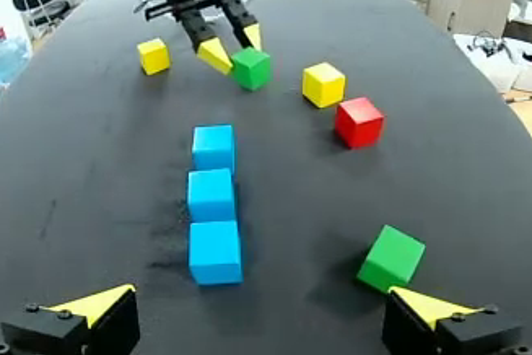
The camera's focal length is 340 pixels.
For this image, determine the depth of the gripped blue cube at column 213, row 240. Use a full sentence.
From where the picture was taken, the gripped blue cube at column 213, row 240 is about 208 mm away.
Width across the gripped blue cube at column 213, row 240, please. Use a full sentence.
Width-wise, the gripped blue cube at column 213, row 240 comes in at 31 mm.
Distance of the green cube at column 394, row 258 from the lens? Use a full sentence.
The green cube at column 394, row 258 is at a depth of 194 mm.
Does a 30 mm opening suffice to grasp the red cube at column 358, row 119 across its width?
No.
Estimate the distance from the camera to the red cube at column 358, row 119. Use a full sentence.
The distance between the camera and the red cube at column 358, row 119 comes out to 278 mm.
